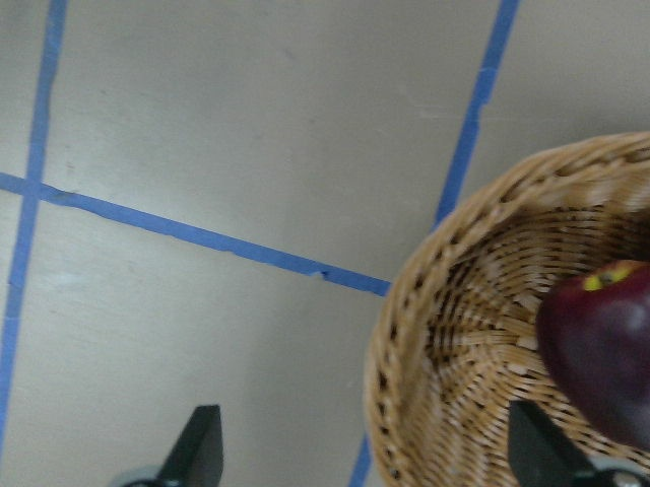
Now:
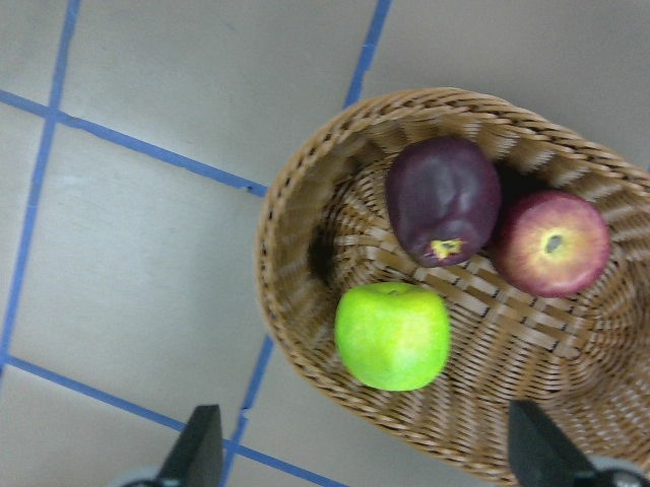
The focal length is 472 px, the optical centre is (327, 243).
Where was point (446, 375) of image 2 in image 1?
out of view
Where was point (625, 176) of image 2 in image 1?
out of view
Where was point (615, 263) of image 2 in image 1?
out of view
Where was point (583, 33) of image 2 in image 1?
out of view
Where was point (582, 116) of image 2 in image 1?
out of view
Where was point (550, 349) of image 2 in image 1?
out of view
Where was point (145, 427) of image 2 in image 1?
out of view
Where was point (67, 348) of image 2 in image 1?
out of view
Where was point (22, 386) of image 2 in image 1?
out of view
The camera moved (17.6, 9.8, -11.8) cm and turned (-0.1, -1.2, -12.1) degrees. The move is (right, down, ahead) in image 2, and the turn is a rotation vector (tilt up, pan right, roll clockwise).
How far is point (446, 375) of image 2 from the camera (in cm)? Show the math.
Match in image 1: out of view, so can't triangulate
Depth ≈ 39.2 cm
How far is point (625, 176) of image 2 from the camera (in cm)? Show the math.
Match in image 1: out of view, so can't triangulate
Depth ≈ 30.3 cm
